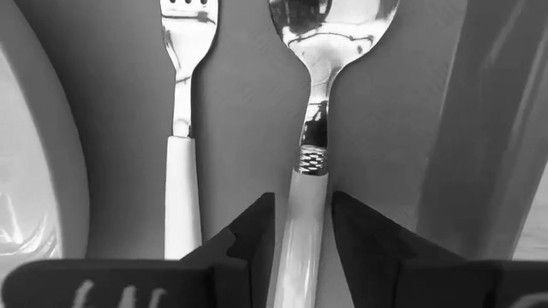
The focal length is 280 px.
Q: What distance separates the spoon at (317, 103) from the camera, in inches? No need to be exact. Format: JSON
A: {"answer_in": 4}
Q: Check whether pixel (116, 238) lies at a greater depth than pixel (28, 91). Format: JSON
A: {"answer": true}
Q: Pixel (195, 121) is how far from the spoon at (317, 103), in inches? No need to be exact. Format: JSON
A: {"answer_in": 2}
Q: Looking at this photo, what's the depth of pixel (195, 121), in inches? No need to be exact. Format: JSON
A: {"answer_in": 4}
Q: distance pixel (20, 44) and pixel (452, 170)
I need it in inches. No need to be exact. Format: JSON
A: {"answer_in": 6}
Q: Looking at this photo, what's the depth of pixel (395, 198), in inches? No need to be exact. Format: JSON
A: {"answer_in": 4}
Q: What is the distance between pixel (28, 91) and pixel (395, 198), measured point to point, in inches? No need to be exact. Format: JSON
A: {"answer_in": 5}
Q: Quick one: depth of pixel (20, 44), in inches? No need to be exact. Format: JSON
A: {"answer_in": 3}
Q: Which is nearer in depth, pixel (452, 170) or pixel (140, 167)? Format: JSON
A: {"answer": "pixel (452, 170)"}
